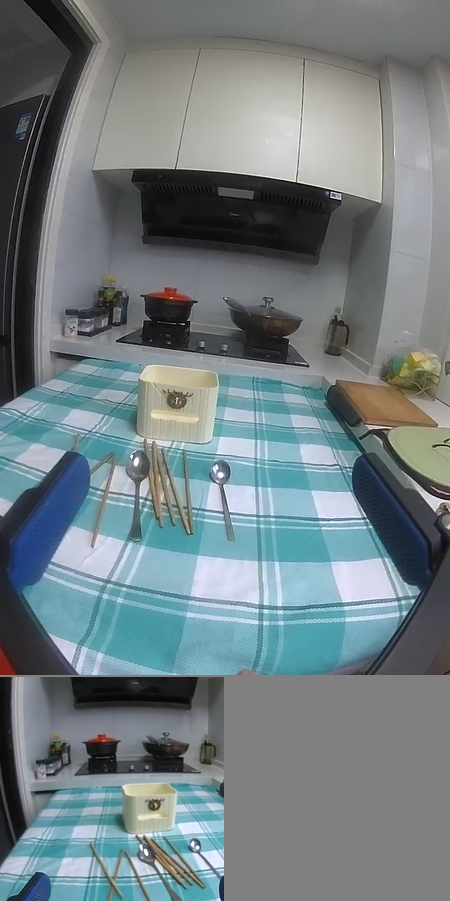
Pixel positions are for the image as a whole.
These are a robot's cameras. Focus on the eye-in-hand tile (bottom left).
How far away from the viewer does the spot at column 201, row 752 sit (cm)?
152.3 centimetres

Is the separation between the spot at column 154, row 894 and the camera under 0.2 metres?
no

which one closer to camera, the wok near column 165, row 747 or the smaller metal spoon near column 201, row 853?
the smaller metal spoon

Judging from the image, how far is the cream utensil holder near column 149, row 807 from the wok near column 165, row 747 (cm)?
69.9 centimetres

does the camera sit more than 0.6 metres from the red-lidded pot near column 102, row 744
yes

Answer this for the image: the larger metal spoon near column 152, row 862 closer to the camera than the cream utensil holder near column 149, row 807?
yes

